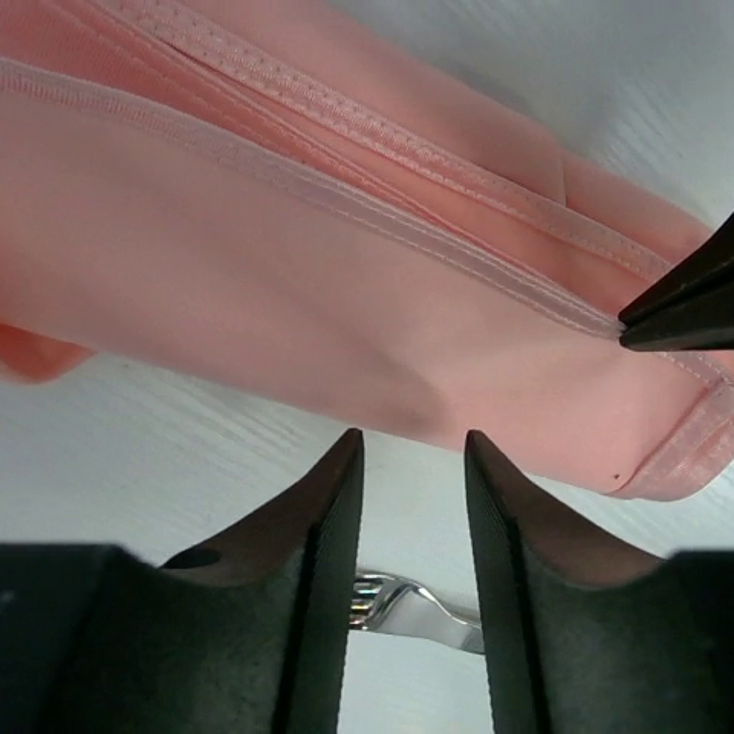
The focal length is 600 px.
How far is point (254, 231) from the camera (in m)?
0.127
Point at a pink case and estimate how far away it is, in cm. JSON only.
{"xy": [237, 194], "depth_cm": 12.2}
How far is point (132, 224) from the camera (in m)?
0.123
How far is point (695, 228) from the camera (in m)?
0.180
